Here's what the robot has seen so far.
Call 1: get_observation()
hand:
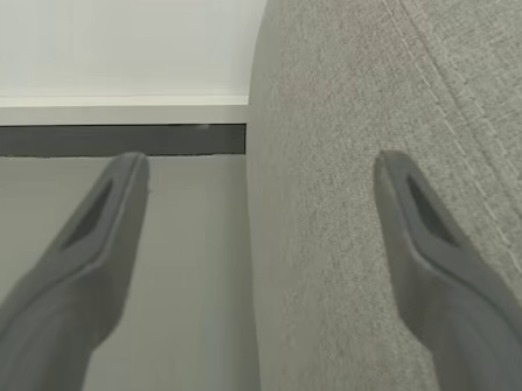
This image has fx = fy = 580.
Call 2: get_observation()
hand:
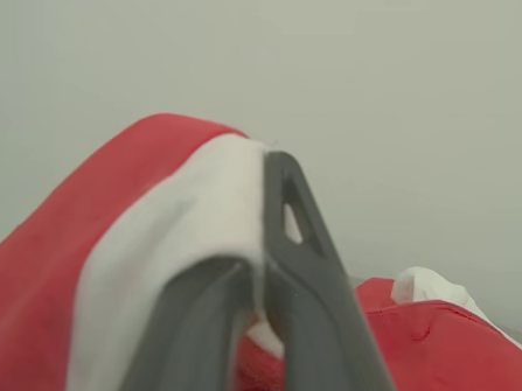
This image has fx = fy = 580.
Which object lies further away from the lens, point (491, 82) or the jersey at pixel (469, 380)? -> Probably point (491, 82).
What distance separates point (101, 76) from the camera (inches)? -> 25.2 in or so.
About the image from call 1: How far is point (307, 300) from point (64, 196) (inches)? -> ~16.0 in
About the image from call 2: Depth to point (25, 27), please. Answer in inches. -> It's about 24.8 in away.
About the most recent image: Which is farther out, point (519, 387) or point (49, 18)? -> It's point (49, 18).
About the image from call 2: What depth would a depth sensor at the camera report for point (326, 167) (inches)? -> Its depth is about 25.0 in.
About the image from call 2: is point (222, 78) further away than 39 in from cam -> No
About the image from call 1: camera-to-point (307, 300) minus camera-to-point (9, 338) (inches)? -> Around 3.9 in, I think.
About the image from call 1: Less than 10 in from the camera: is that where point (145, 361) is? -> No
